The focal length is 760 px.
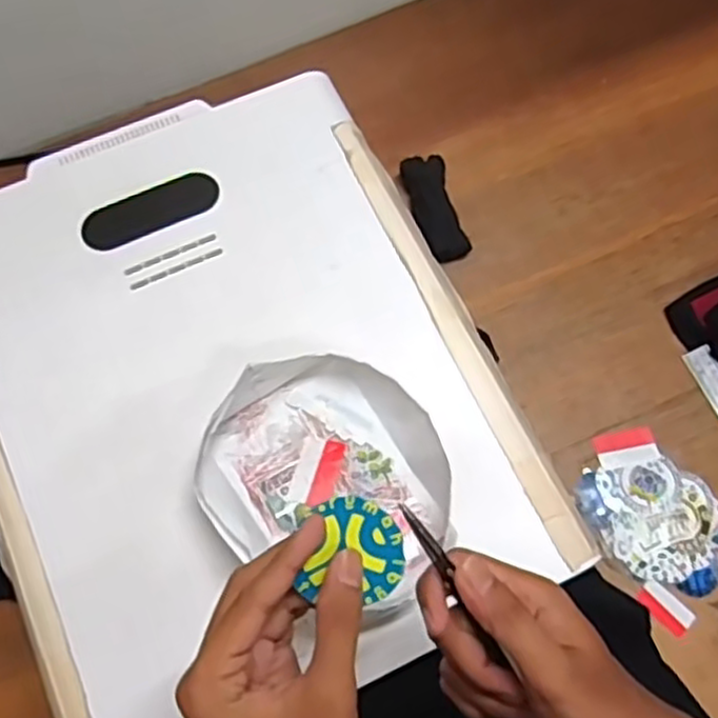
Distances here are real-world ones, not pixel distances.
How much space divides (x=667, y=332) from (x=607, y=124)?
0.273m

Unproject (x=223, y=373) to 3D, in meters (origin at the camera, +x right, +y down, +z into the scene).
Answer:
(-0.111, 0.012, 0.621)

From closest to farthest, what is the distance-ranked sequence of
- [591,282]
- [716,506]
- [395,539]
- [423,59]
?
1. [395,539]
2. [716,506]
3. [591,282]
4. [423,59]

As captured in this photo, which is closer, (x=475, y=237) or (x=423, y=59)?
(x=475, y=237)

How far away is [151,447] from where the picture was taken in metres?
0.605

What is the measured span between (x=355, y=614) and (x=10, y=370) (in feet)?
1.304

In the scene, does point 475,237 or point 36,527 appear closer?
point 36,527

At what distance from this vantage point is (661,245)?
0.830m

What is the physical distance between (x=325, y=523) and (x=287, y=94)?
0.472m

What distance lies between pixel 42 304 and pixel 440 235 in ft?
1.360

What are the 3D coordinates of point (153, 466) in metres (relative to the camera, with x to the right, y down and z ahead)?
(-0.163, 0.085, 0.600)

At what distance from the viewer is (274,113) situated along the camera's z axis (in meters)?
0.690

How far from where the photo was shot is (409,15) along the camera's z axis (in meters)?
1.007

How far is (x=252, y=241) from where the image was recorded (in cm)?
64.6

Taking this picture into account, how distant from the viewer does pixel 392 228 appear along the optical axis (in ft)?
2.137

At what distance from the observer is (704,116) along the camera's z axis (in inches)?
35.25

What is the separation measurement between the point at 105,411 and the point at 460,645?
14.08 inches

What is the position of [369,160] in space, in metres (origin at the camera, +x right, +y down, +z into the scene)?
(0.009, -0.177, 0.676)

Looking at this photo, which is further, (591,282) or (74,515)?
(591,282)

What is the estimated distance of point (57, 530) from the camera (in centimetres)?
56.9

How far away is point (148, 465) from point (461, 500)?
0.246m

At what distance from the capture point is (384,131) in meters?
0.911

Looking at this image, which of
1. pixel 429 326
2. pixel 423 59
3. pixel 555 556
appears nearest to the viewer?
pixel 555 556
